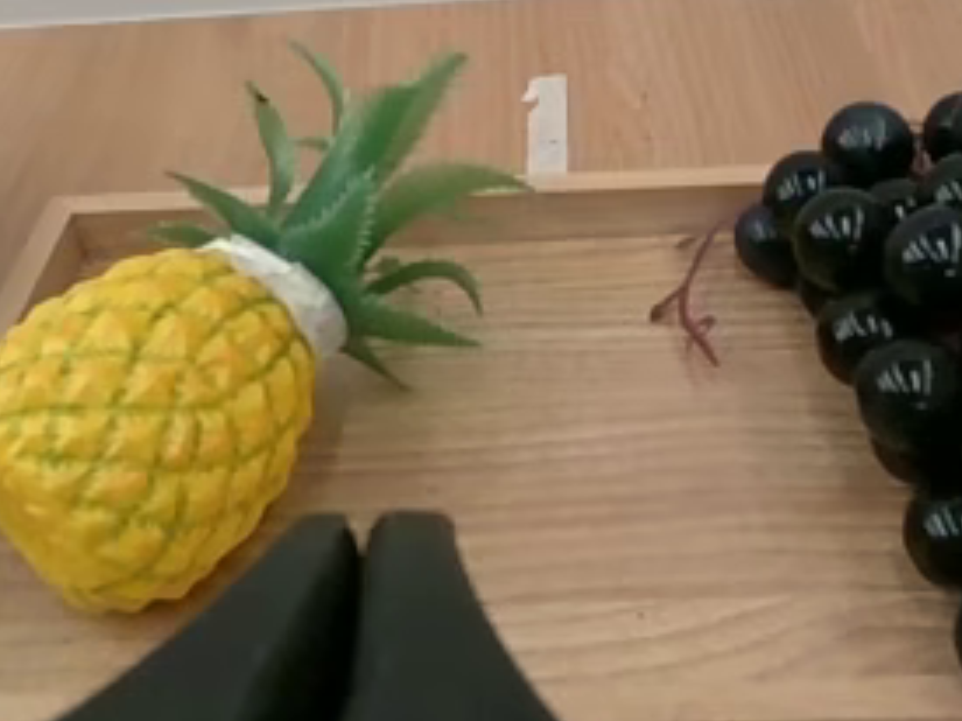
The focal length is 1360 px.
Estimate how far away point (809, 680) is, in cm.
24.1
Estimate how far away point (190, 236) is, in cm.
34.9
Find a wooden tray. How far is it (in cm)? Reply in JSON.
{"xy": [676, 526], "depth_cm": 27.2}
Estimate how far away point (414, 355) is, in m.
0.320
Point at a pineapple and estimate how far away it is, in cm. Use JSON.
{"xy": [127, 435], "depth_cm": 23.3}
